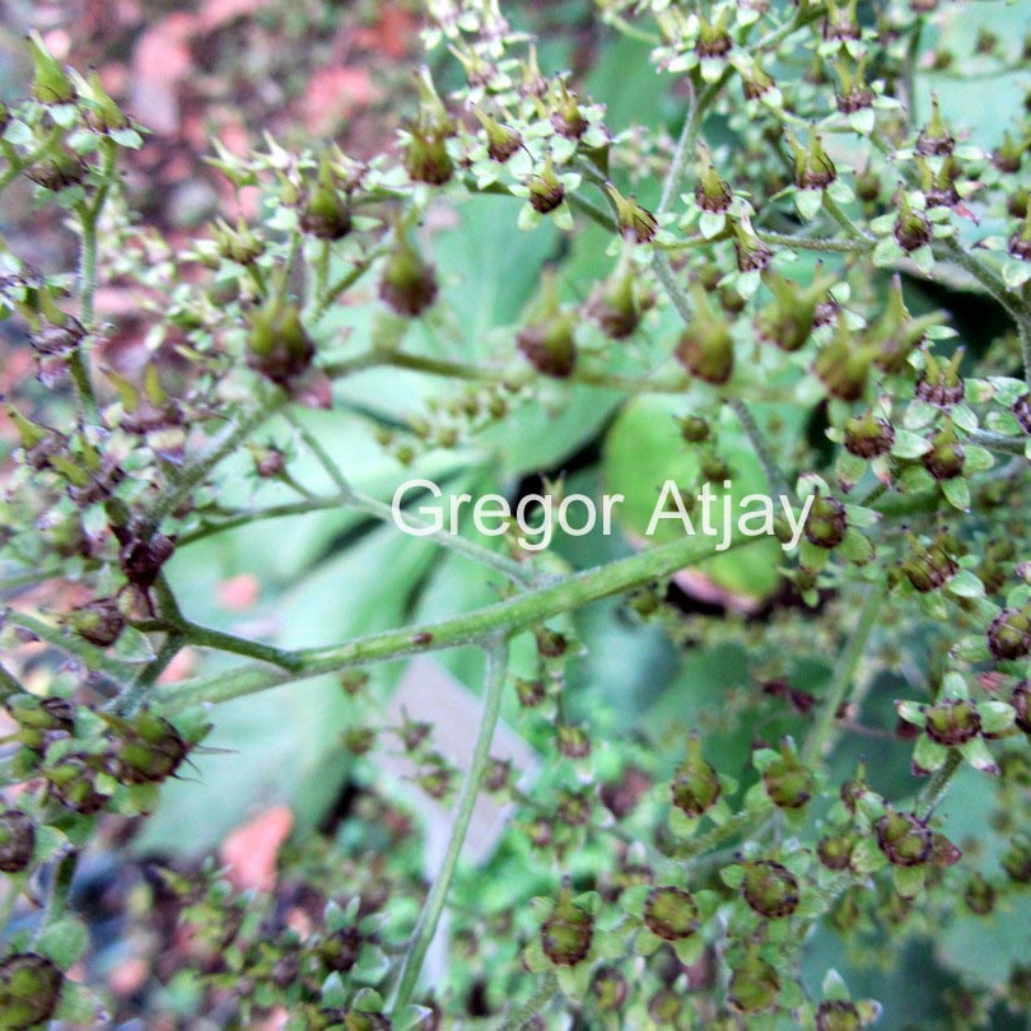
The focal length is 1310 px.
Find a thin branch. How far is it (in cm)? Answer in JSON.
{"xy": [460, 822], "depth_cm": 14.1}
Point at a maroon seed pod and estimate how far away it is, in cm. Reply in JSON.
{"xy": [694, 783], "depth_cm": 13.6}
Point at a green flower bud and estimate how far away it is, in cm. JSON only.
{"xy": [549, 334], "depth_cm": 9.9}
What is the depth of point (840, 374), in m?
0.101
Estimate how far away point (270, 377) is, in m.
0.103
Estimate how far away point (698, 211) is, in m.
0.132
